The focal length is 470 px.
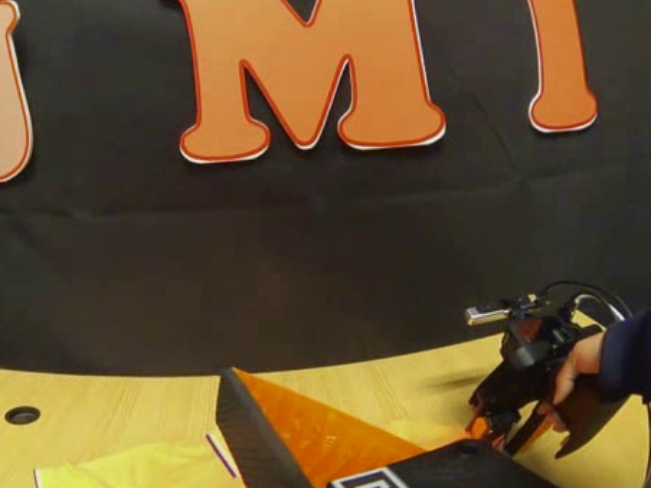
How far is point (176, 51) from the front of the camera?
551 mm

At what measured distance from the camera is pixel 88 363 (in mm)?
713

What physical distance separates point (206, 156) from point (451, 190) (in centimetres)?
37.4

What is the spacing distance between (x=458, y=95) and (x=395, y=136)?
0.415 ft

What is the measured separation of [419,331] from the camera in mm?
781

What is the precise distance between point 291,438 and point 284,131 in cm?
54.4

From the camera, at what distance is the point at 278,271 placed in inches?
27.21

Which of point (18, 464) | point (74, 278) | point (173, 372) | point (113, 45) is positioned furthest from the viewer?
point (173, 372)

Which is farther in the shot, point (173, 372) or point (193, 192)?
point (173, 372)

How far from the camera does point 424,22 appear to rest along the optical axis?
594 millimetres

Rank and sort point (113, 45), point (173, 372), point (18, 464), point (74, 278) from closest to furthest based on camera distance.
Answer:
1. point (18, 464)
2. point (113, 45)
3. point (74, 278)
4. point (173, 372)

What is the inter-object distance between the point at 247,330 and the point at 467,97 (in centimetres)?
52.0

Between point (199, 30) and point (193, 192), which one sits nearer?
point (199, 30)

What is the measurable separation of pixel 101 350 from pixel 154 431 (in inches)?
8.71

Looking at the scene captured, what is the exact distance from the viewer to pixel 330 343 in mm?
759

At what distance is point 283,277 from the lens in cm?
69.6

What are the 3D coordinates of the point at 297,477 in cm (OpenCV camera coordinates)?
(0.1, 6.3, 10.0)

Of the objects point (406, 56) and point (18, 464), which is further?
point (406, 56)

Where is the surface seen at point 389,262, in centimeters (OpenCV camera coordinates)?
(10.2, 3.4, 71.7)

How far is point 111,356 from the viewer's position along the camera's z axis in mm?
713

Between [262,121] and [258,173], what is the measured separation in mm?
81

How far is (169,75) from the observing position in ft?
1.84

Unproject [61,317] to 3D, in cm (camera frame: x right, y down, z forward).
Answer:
(-42.6, 15.4, 67.2)
